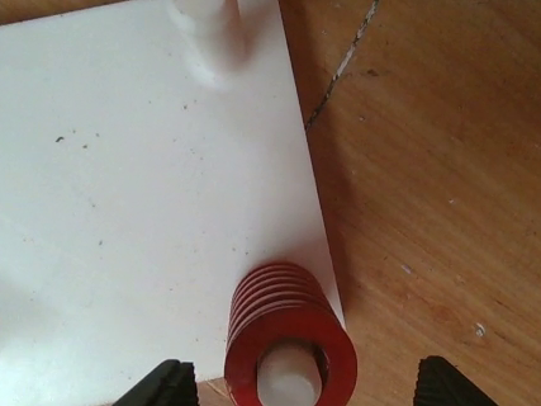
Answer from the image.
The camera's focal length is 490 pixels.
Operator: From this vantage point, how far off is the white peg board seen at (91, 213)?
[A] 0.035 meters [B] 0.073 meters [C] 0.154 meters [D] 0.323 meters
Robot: C
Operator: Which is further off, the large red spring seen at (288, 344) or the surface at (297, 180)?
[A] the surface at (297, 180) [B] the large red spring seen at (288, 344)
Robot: A
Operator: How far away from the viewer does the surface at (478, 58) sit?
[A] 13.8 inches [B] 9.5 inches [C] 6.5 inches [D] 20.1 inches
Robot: C
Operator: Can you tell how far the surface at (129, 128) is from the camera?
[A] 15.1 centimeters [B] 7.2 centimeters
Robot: A
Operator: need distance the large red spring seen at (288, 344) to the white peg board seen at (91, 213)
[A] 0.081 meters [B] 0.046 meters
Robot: A
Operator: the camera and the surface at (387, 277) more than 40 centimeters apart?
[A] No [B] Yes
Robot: A
